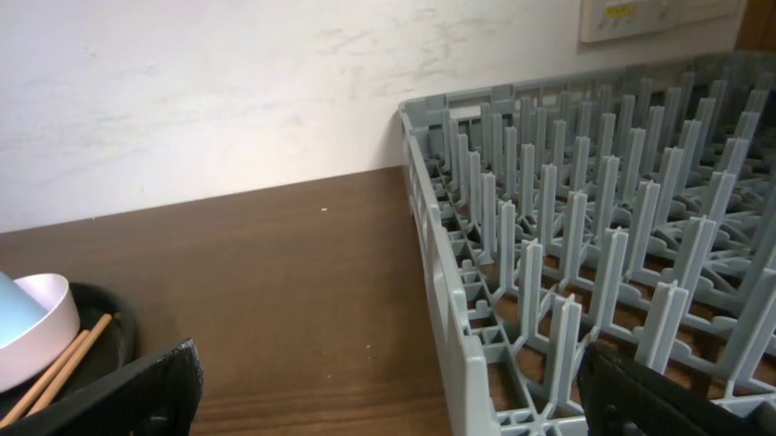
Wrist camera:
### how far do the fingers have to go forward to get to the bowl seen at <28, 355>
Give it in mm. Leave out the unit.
165

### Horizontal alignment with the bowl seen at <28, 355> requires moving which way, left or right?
left

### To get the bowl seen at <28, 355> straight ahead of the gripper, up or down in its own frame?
down

